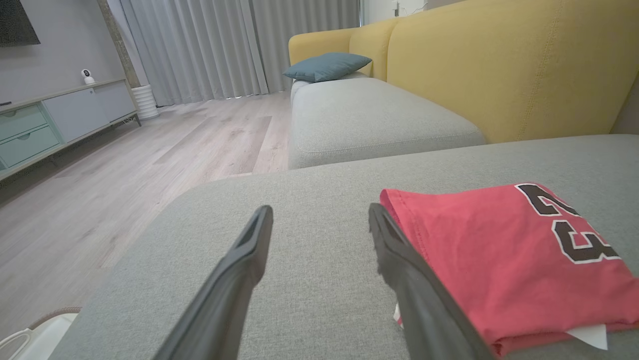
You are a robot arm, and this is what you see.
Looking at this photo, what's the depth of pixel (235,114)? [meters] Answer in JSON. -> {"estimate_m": 2.647}
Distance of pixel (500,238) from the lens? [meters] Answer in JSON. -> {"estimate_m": 0.215}
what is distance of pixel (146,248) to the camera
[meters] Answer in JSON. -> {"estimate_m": 0.344}
